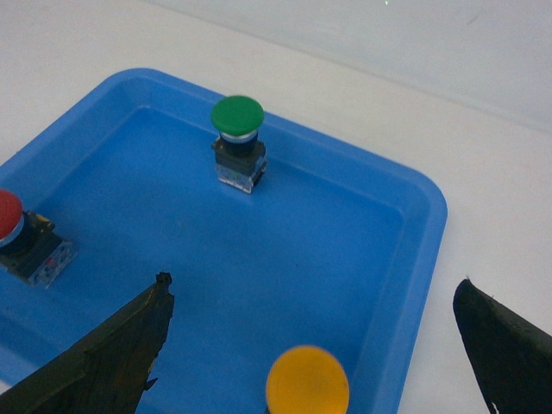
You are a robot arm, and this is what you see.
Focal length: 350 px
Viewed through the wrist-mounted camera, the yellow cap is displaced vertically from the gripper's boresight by 7.5 cm down.
